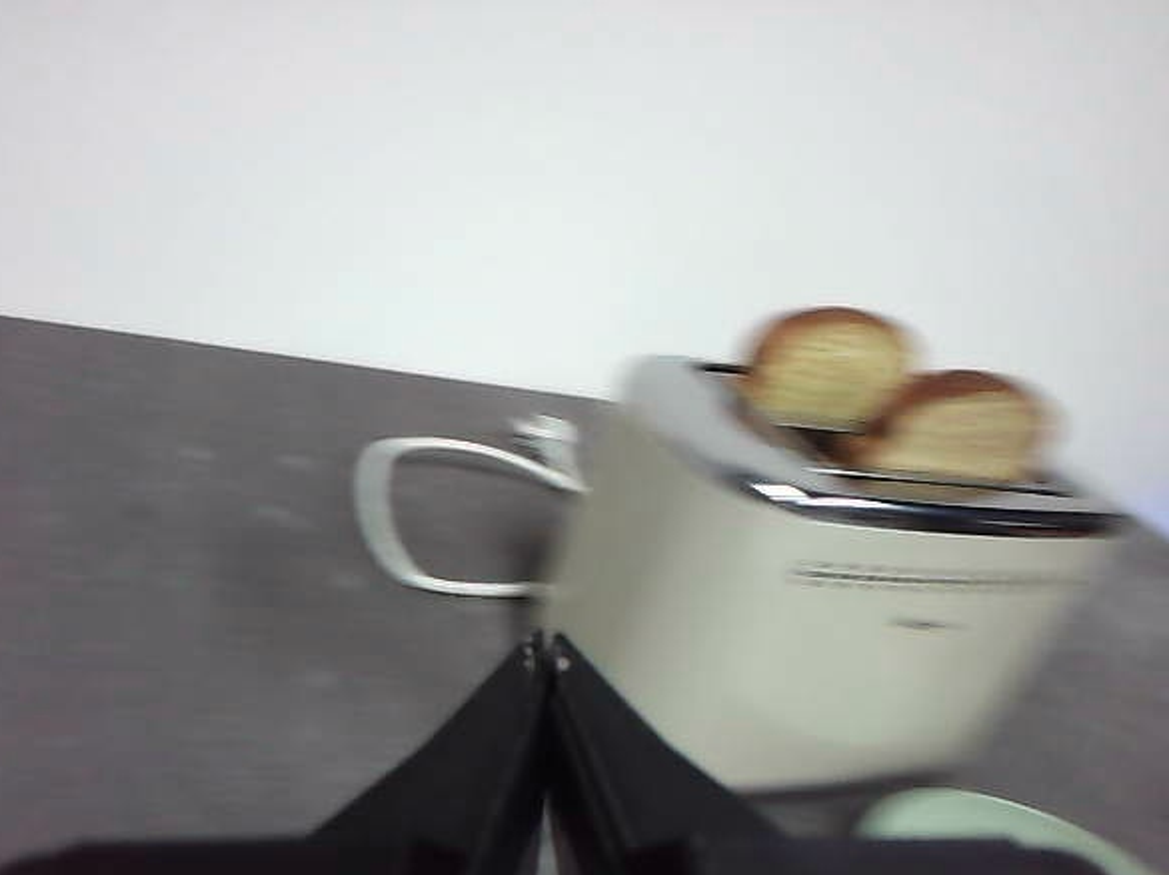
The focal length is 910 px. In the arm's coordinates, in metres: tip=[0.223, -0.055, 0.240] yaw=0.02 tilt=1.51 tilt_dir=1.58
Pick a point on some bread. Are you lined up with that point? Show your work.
Bread: at (958, 422)
Where the gripper would land if lowered straight down: below the picture
Error right in the picture ≈ 0.187 m
Error up in the picture ≈ 0.259 m
Picture right, in the arm's axes = (cos(yaw), sin(yaw)) = (cos(0.02), sin(0.02)) = (1.000, 0.020)
Picture up, in the arm's axes = (-sin(yaw), cos(yaw)) = (-0.020, 1.000)
Move = error right · picture right + error up · picture up = 0.187 · (1.000, 0.020) + 0.259 · (-0.020, 1.000) = (0.182, 0.263) m
Goal = tip + move = (0.223, -0.055) + (0.182, 0.263) = (0.405, 0.208) m
Distance to move = √(0.182² + 0.263²) = 0.320 m
Lined up (within 0.02 m)? 0.320 ≥ 0.02, so no
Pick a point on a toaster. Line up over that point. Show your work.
Toaster: at (830, 600)
Where the gripper would land if lowered straight down: below the picture
Error right in the picture ≈ 0.146 m
Error up in the picture ≈ 0.215 m
Picture right, in the arm's axes = (cos(yaw), sin(yaw)) = (cos(0.02), sin(0.02)) = (1.000, 0.020)
Picture up, in the arm's axes = (-sin(yaw), cos(yaw)) = (-0.020, 1.000)
Move = error right · picture right + error up · picture up = 0.146 · (1.000, 0.020) + 0.215 · (-0.020, 1.000) = (0.142, 0.218) m
Goal = tip + move = (0.223, -0.055) + (0.142, 0.218) = (0.365, 0.163) m
Distance to move = √(0.142² + 0.218²) = 0.260 m
Already lined up (within 0.02 m)? 0.260 ≥ 0.02, so no
